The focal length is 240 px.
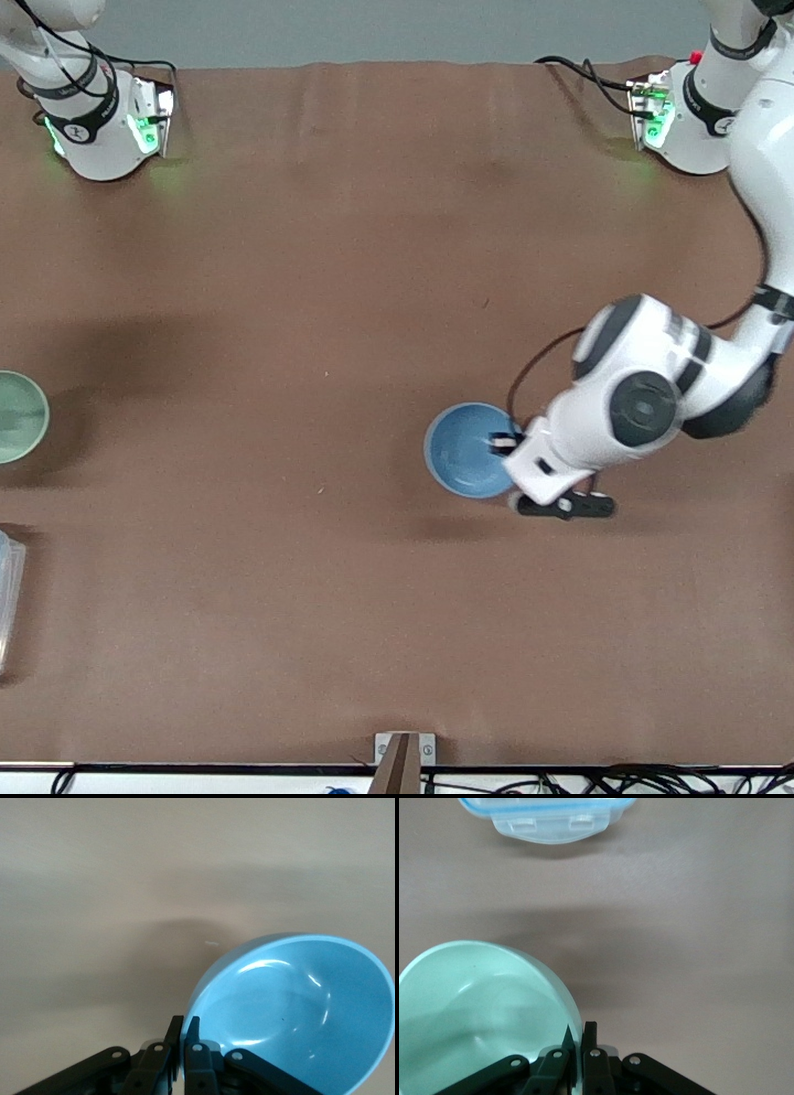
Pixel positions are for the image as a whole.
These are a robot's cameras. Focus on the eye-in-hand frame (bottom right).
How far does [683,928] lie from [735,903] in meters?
0.056

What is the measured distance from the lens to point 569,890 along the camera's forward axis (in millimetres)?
236

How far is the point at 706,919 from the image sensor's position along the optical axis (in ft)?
0.789

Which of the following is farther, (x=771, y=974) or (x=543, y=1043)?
(x=771, y=974)

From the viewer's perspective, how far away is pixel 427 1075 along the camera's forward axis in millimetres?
163

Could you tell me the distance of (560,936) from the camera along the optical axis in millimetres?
246

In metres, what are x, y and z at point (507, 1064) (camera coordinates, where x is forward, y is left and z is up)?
(0.107, 0.041, -0.053)

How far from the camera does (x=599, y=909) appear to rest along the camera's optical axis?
23.9 cm

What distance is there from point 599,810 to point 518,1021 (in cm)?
17.7

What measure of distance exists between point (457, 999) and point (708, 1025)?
9.84 inches

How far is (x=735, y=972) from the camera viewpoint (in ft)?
0.826

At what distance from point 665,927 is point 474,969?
0.583 ft

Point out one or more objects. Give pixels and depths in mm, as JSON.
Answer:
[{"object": "bowl", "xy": [479, 1008], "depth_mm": 194}]

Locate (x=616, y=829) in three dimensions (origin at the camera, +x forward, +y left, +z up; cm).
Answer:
(22.2, -1.7, 11.0)

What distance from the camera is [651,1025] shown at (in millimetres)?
264

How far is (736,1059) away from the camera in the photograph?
0.267 metres

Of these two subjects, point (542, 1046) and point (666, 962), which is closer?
point (542, 1046)

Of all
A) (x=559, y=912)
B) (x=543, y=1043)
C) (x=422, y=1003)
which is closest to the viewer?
(x=422, y=1003)
